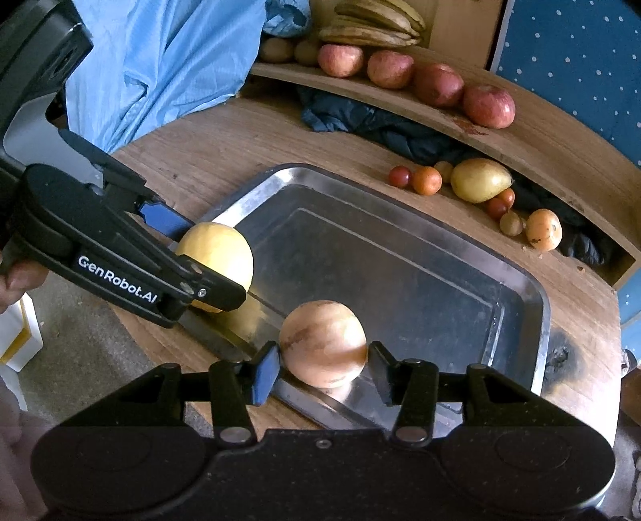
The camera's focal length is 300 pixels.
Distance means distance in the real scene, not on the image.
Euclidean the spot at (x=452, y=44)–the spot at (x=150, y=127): 18.4 inches
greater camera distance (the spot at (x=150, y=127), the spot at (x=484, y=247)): the spot at (x=150, y=127)
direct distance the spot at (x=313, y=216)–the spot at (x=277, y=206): 1.4 inches
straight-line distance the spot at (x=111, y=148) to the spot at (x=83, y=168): 13.3 inches
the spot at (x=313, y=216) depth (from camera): 10.5 inches
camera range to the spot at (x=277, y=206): 10.7 inches
